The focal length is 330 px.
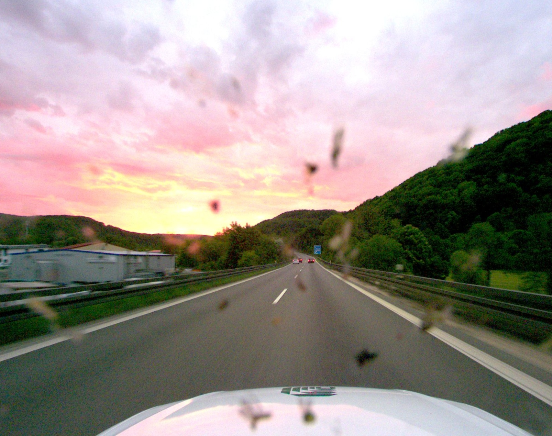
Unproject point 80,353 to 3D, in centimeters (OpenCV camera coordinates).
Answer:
(-336, 233, 581)

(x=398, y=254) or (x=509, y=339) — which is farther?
(x=398, y=254)

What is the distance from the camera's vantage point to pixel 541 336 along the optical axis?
5.55 m

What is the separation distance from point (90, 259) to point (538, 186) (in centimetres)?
6343

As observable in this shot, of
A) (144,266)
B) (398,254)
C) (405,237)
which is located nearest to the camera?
(144,266)

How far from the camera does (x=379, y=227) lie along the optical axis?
2877 inches

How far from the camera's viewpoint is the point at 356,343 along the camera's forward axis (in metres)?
5.89

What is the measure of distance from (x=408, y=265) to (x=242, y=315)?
55795 millimetres

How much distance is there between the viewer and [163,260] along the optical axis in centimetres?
6021

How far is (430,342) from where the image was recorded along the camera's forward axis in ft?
19.2

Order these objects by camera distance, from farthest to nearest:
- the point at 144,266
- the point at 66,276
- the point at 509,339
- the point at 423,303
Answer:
the point at 144,266, the point at 66,276, the point at 423,303, the point at 509,339

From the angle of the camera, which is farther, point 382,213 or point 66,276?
point 382,213

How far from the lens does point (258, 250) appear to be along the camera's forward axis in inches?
2438

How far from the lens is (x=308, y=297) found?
44.5 ft

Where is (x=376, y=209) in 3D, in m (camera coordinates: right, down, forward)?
(23.26, -1.82, 75.69)

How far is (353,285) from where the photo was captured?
18889 mm

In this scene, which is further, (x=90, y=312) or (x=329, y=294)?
(x=329, y=294)

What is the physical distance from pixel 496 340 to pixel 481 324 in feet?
5.49

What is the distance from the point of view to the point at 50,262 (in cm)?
4579

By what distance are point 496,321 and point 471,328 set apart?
0.65m

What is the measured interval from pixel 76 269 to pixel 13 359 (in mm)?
47350

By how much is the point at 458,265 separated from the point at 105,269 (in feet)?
182

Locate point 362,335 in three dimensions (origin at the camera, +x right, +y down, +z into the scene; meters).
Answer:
(1.80, 2.39, 6.53)
